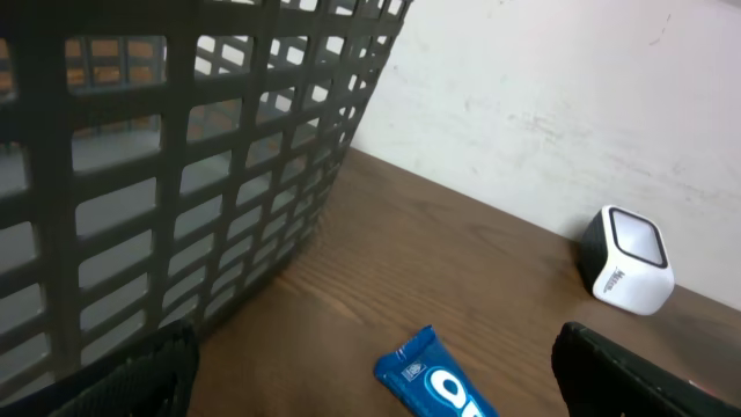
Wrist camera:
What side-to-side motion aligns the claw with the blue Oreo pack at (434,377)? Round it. 2 in to the right
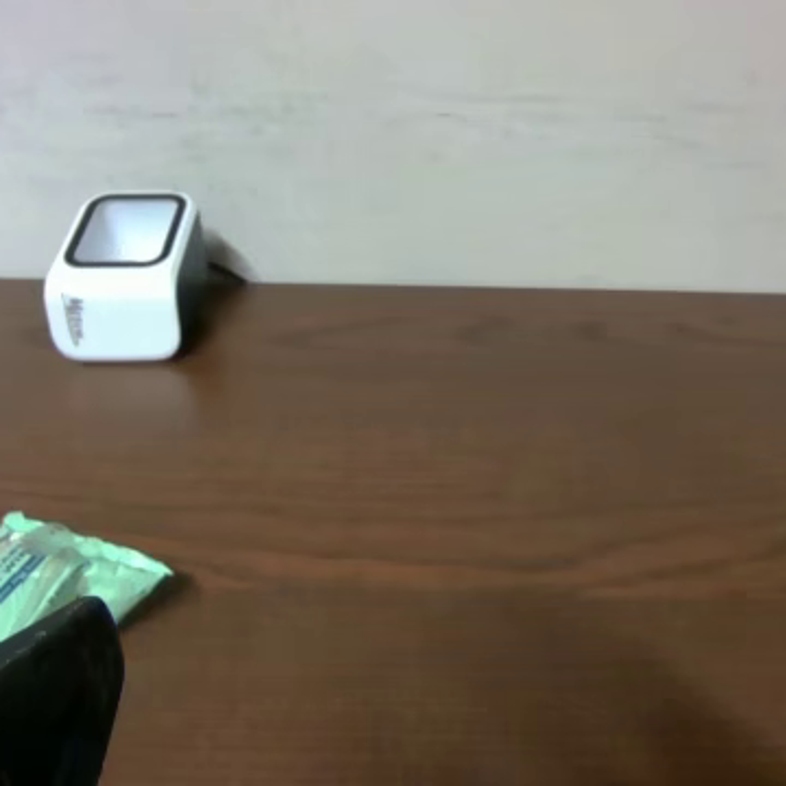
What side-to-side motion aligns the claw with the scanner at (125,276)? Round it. 9 in to the left
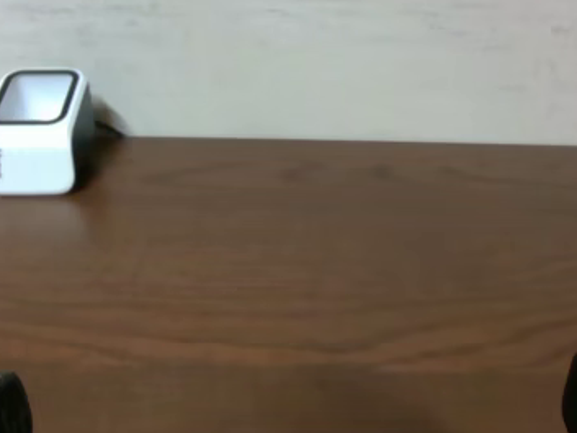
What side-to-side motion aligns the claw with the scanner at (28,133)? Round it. 9 in to the left
